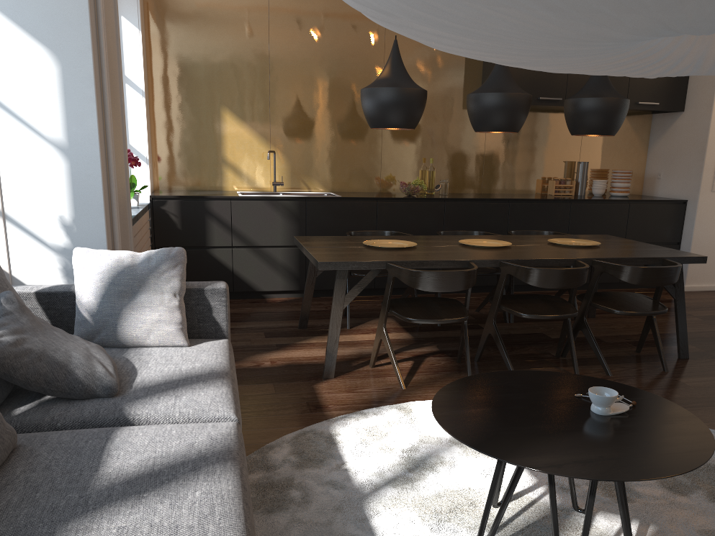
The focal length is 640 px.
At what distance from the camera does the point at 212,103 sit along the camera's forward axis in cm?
587

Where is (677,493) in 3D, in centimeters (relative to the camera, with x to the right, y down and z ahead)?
(125, 88, 241)

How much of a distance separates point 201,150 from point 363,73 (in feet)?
5.46

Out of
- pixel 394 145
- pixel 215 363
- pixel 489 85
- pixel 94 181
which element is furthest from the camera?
pixel 394 145

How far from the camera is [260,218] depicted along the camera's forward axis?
5.44 m

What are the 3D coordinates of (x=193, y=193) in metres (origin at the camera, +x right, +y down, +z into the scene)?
(-1.42, -0.64, 5.59)

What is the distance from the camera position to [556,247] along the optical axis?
4272mm

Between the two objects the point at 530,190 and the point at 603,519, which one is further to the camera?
the point at 530,190

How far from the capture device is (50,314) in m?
2.79

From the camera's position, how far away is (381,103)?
384 cm

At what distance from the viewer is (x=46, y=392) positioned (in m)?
2.05

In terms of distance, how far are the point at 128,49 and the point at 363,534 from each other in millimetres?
4478

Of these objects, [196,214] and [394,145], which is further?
[394,145]

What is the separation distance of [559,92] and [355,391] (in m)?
3.99

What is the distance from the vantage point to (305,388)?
3456 mm

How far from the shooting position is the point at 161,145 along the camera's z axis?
5834mm

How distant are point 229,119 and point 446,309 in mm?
3233

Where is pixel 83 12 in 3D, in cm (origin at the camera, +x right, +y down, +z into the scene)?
(-124, -115, 298)

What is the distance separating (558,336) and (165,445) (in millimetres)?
3458

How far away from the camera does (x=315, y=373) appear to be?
146 inches

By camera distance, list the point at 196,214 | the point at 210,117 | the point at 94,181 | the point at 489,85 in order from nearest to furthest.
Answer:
the point at 94,181 → the point at 489,85 → the point at 196,214 → the point at 210,117

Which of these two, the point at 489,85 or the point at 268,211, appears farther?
the point at 268,211

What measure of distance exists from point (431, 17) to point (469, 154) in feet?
18.2
